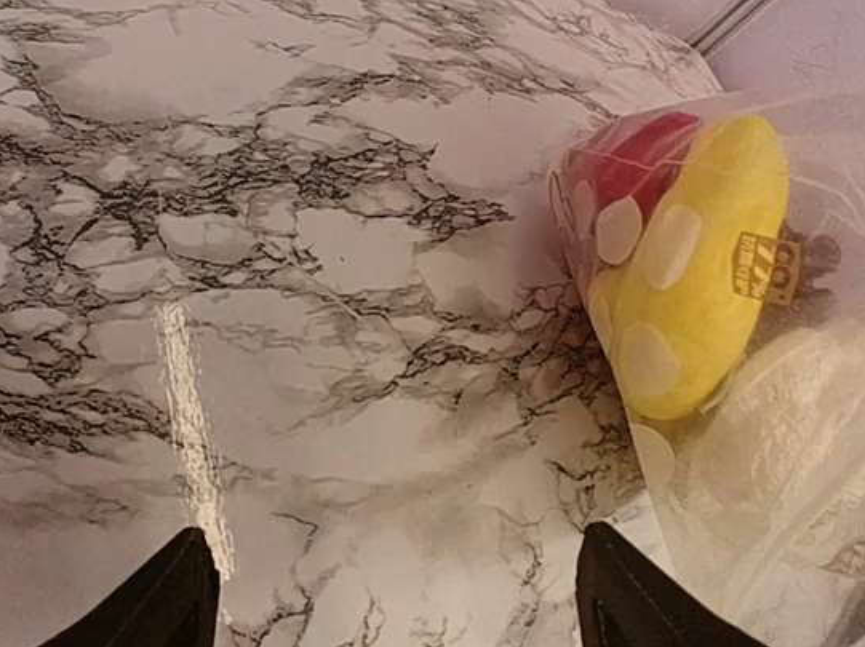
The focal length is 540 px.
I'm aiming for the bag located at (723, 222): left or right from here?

Right, judging by the image.

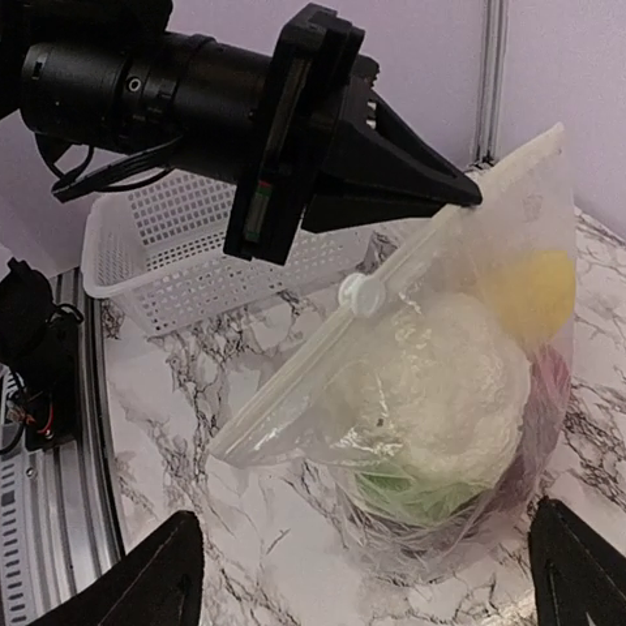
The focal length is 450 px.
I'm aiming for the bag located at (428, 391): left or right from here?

Right, judging by the image.

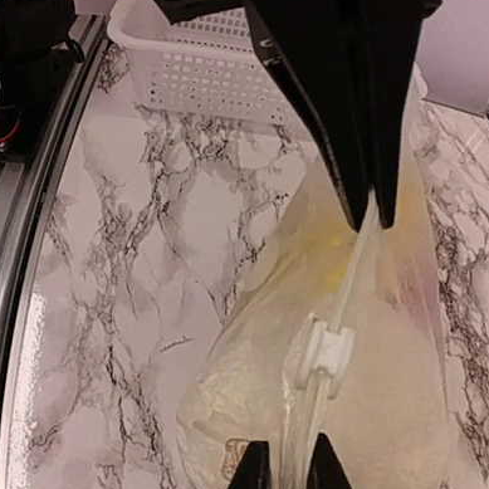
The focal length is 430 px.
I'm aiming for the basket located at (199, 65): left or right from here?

Left, judging by the image.

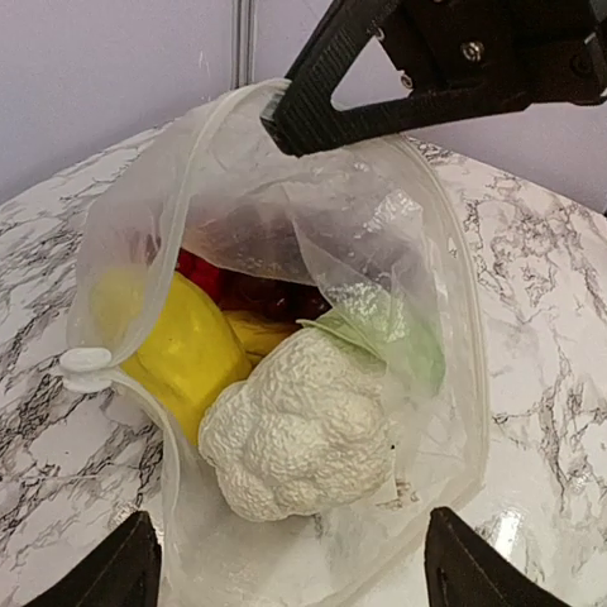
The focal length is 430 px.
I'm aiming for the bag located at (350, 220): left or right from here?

Right, judging by the image.

